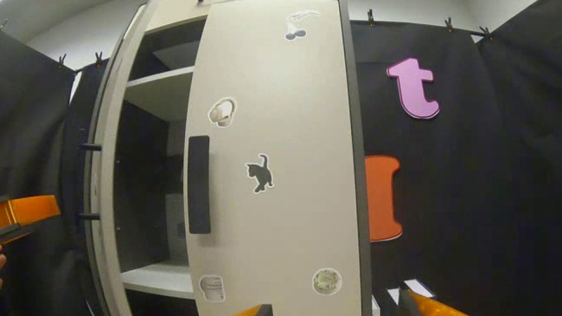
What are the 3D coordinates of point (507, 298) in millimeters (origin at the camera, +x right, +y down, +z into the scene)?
(844, 594, 650)

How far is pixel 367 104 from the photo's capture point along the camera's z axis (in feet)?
3.072

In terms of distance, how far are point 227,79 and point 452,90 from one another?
0.890 m

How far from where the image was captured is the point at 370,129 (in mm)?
914

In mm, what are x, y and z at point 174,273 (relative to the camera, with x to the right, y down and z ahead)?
(-262, 293, 564)

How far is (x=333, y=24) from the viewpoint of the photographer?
1.496 feet

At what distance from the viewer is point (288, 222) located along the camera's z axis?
38.6cm

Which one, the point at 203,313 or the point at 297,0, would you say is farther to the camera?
the point at 297,0

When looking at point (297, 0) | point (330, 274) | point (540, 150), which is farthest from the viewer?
point (540, 150)

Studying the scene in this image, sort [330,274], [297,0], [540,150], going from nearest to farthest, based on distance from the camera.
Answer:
[330,274] < [297,0] < [540,150]

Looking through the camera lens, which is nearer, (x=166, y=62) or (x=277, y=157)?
(x=277, y=157)

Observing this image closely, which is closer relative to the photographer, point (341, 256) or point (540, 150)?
point (341, 256)

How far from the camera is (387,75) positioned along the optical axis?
957 mm

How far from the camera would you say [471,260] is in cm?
75.1

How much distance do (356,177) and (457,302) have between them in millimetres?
851

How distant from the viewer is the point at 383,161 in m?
0.883

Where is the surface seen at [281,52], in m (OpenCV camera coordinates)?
(-0.005, -0.209, 0.453)

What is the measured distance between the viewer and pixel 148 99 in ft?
1.986

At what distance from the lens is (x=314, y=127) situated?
16.16 inches

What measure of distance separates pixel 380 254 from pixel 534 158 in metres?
0.692

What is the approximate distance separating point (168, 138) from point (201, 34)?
1.206 ft

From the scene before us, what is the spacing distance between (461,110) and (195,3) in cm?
96.9

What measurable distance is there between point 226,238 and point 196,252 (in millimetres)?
58
